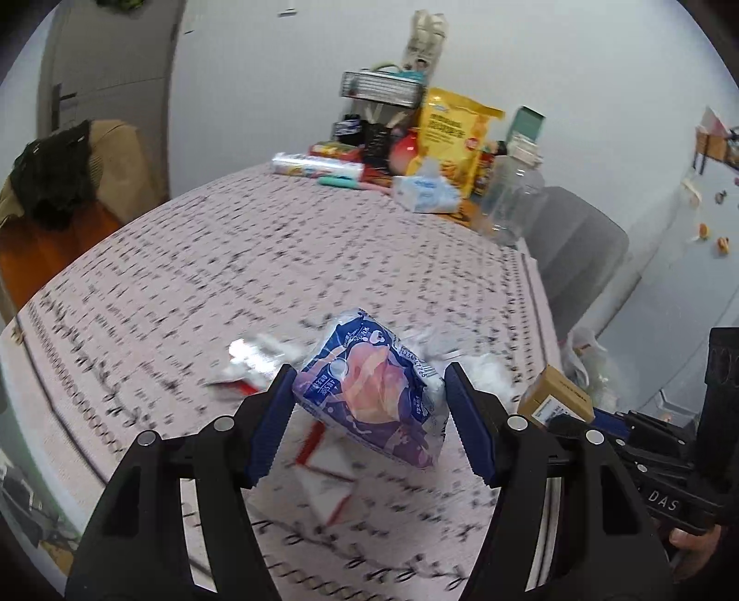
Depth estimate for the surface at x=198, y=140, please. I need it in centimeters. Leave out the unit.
119.1
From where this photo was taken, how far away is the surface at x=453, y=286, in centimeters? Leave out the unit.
38.8
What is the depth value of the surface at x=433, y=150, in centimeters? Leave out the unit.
65.3
